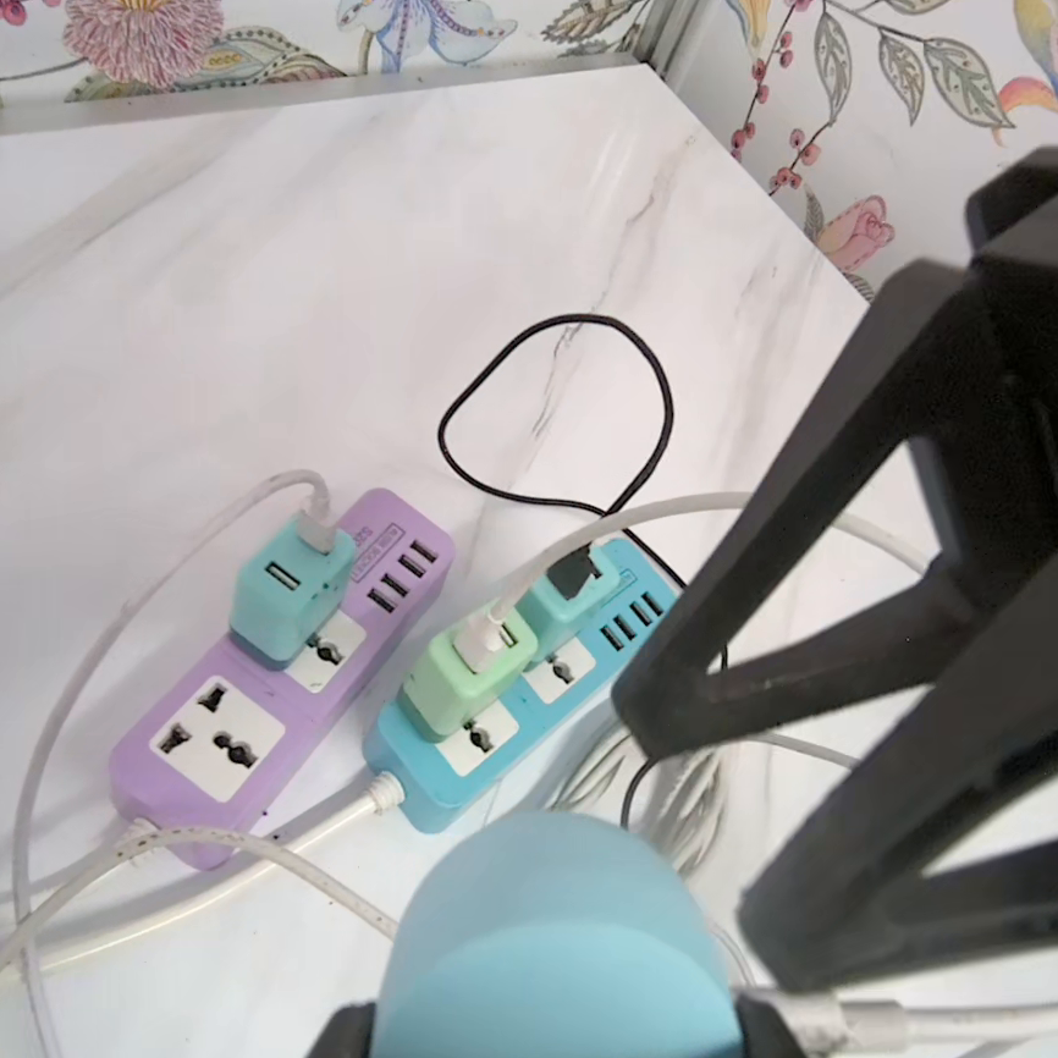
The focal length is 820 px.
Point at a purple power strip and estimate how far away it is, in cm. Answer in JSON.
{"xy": [209, 758], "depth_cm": 28.9}
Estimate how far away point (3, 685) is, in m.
0.303
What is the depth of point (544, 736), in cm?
34.3
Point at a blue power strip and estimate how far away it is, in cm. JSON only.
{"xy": [445, 773], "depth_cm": 31.8}
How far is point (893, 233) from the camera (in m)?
0.696
